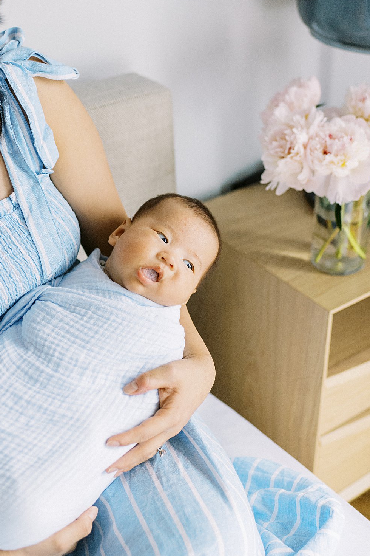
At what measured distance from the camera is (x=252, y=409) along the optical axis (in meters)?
1.48

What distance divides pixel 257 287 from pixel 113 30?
60cm

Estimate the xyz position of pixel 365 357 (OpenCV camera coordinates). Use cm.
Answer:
(37, 16, 135)

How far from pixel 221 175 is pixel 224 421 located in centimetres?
72

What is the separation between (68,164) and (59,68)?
5.6 inches

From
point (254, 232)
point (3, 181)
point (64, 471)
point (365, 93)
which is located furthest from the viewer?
point (254, 232)

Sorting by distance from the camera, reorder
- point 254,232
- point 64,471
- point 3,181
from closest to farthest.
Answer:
point 64,471
point 3,181
point 254,232

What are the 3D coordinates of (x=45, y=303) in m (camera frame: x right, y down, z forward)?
(-0.19, 0.03, 0.87)

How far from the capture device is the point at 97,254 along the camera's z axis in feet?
3.19

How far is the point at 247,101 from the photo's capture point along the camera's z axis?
64.1 inches

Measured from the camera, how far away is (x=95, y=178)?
1.03 m

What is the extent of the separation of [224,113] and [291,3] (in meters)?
0.31

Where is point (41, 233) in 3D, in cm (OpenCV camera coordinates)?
(-20, -6, 93)

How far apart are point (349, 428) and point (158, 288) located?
683mm

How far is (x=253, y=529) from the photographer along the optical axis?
82 cm

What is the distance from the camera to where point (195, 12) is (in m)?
1.42

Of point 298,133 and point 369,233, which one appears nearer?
point 298,133

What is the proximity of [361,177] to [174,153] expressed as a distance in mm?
456

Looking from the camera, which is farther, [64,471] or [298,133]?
[298,133]

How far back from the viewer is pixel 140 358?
33.8 inches

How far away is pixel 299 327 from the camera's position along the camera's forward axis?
126 centimetres

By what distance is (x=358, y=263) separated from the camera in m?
1.27

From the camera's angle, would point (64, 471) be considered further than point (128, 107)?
No
